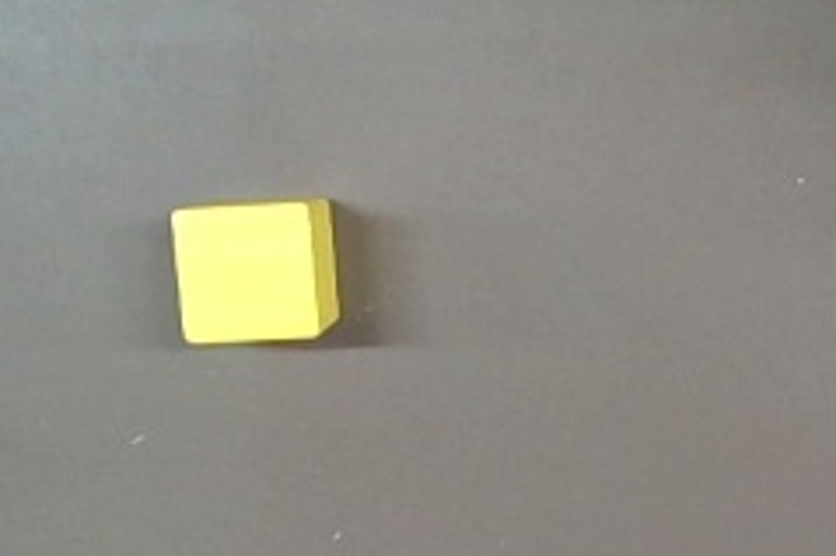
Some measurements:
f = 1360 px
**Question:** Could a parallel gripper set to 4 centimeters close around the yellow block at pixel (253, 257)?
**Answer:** No.

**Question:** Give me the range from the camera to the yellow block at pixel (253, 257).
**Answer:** About 484 millimeters.

